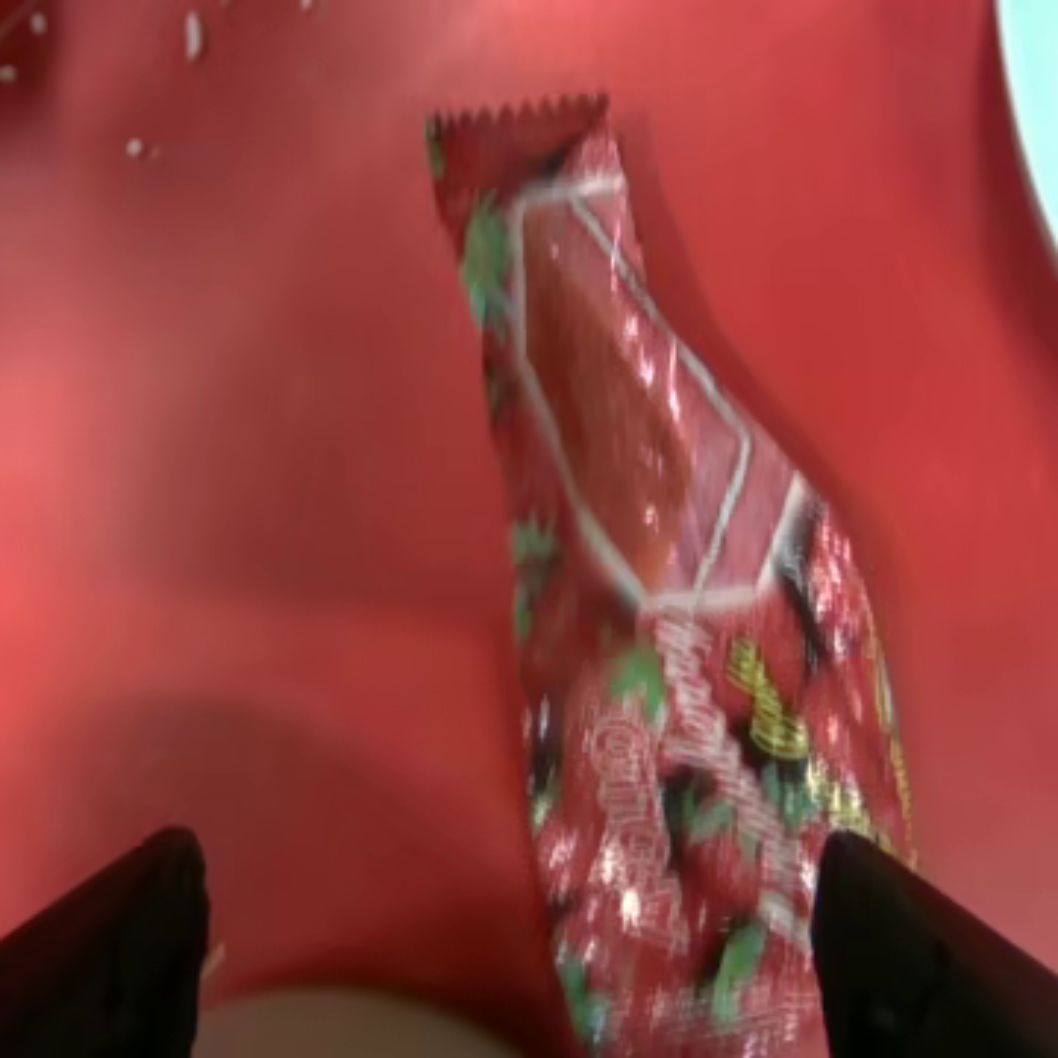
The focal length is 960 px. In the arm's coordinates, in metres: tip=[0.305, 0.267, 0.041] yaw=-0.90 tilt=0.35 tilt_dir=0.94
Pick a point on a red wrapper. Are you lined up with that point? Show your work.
Red wrapper: at (715, 750)
Spot straight below the gripper: (539, 733)
Offset right in the picture ≈ 0.025 m
Offset up in the picture ≈ -0.001 m
Picture right, in the arm's axes = (cos(yaw), sin(yaw)) = (cos(-0.90), sin(-0.90)) = (0.622, -0.783)
Picture up, in the arm's axes = (-sin(yaw), cos(yaw)) = (0.783, 0.622)
Move = offset right × picture right + offset up × picture up = 0.025 × (0.622, -0.783) + (-0.001) × (0.783, 0.622) = (0.015, -0.020) m
New position = tip + move = (0.305, 0.267) + (0.015, -0.020) = (0.320, 0.247) m
Distance to move = √(0.015² + (-0.020)²) = 0.025 m
Lined up (within 0.02 m)? 0.025 ≥ 0.02, so no
